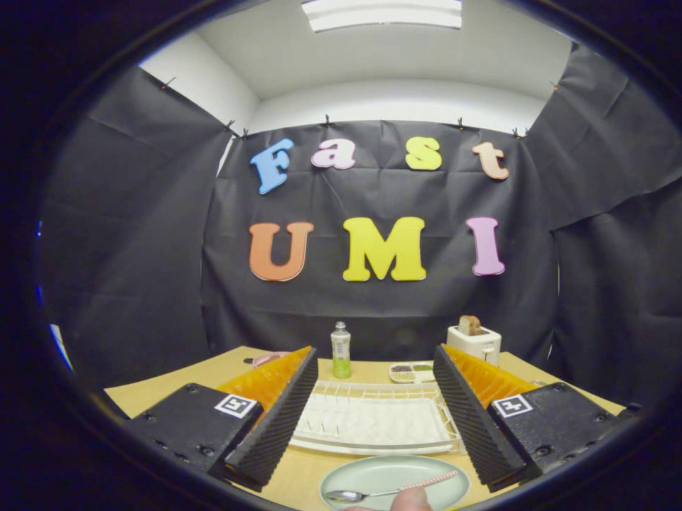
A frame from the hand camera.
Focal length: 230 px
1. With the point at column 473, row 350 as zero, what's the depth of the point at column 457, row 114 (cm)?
47.0
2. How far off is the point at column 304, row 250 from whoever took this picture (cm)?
91.1
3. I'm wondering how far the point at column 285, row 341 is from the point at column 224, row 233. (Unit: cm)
59.3
